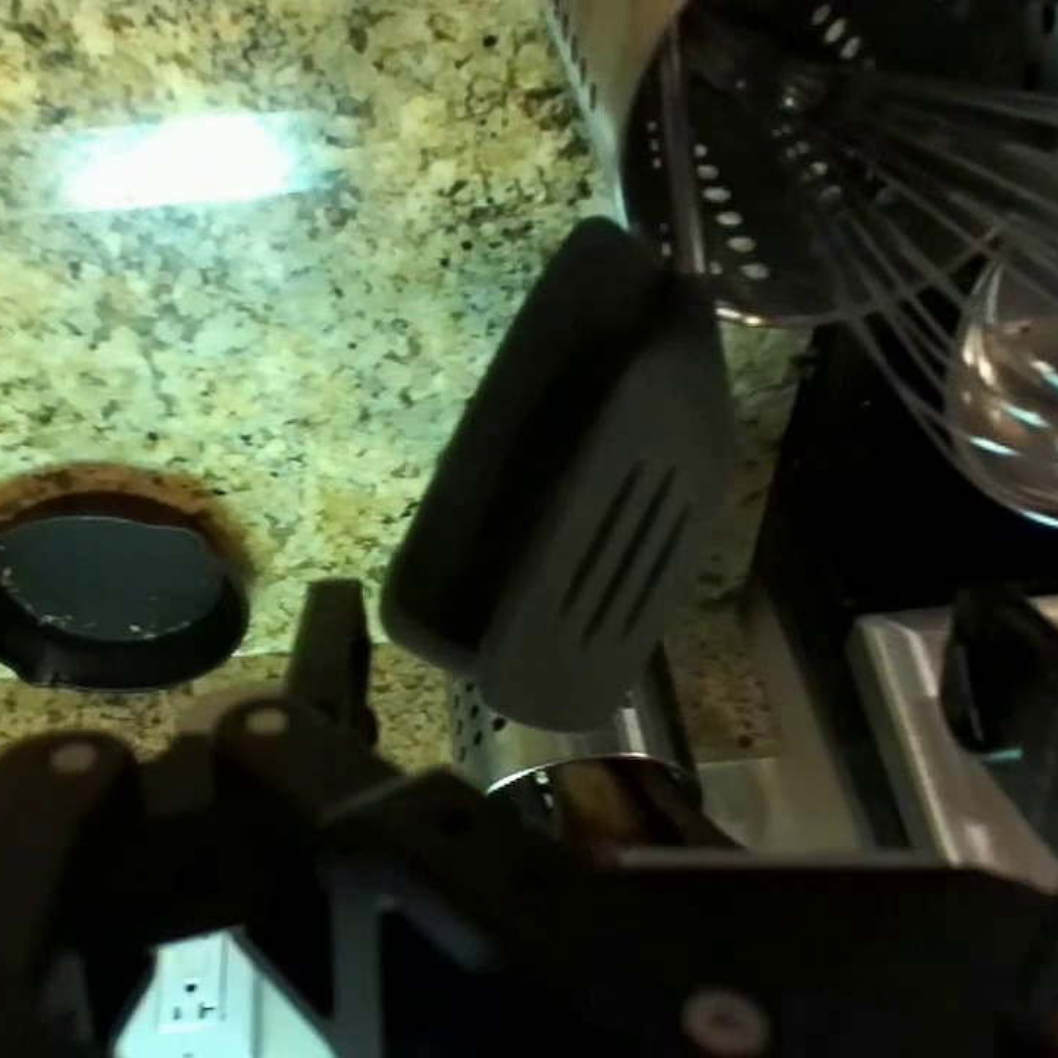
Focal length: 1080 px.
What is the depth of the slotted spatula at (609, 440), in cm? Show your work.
True size ≈ 10.9 cm
Edges: (477, 684), (691, 290)
Apparent size = √((691 - 477)² + (684 - 290)²) = 448 px
Distance from the camera = focal length × true size / apparent size = 1080 × 10.9 / 448 = 26.3 cm
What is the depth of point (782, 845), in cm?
62.7
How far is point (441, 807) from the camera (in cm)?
9.4
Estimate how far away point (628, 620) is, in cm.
29.5
